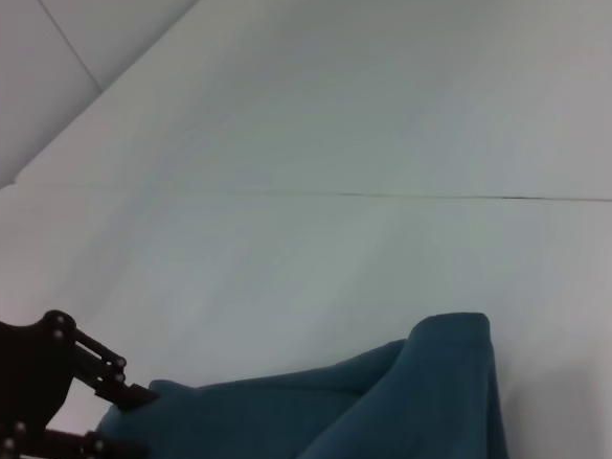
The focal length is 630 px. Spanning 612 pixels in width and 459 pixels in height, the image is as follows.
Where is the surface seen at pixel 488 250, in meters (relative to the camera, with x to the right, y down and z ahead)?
(0.125, 0.014, 0.437)

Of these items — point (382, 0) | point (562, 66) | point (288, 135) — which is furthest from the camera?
point (382, 0)

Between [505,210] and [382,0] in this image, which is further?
[382,0]

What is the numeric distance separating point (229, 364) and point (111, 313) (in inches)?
6.30

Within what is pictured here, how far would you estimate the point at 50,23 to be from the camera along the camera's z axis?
95.2cm

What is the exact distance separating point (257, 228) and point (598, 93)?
30.4cm

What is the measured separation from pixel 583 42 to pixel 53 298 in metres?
0.550

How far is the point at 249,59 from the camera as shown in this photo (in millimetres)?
872

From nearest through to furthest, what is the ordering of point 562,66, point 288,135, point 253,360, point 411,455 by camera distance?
point 411,455 < point 253,360 < point 562,66 < point 288,135

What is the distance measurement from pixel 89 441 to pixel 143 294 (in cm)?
23.1

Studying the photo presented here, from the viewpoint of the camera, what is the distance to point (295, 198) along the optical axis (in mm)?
581

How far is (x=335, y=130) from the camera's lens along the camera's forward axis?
0.641 m

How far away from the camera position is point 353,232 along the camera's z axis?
1.677 feet

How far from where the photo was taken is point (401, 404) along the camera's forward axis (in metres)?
0.324

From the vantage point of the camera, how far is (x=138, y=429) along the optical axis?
406 millimetres

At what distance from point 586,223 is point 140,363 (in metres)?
0.342

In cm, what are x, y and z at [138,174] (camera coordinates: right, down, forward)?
(-19.7, -6.5, 75.0)

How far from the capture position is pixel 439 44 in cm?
68.2

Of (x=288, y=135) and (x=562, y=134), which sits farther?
(x=288, y=135)

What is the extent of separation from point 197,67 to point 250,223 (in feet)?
1.415

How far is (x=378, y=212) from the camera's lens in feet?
1.693

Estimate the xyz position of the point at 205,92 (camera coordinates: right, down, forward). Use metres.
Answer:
(-0.134, -0.183, 0.852)

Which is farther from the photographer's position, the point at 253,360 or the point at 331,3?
the point at 331,3
